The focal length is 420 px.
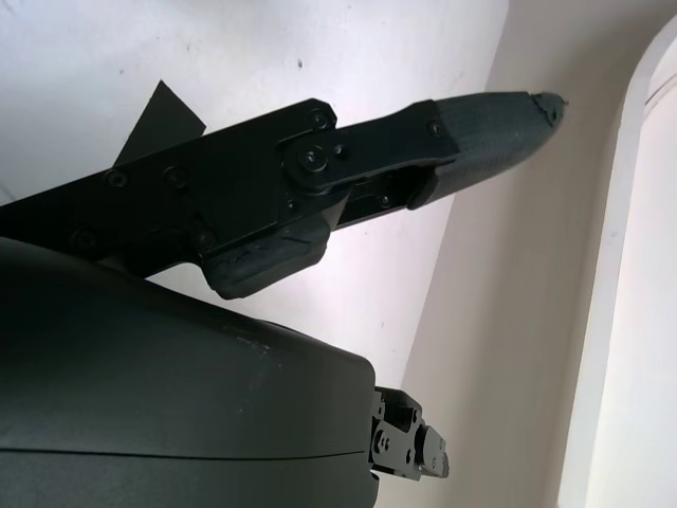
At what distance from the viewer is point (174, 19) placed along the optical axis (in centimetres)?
17.0
